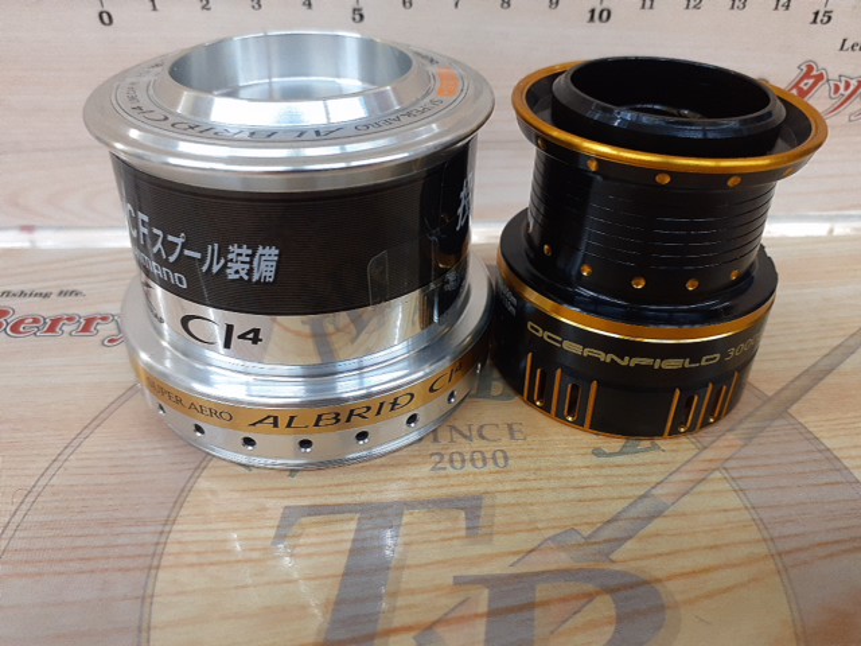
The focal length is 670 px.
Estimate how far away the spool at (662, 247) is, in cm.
12.2
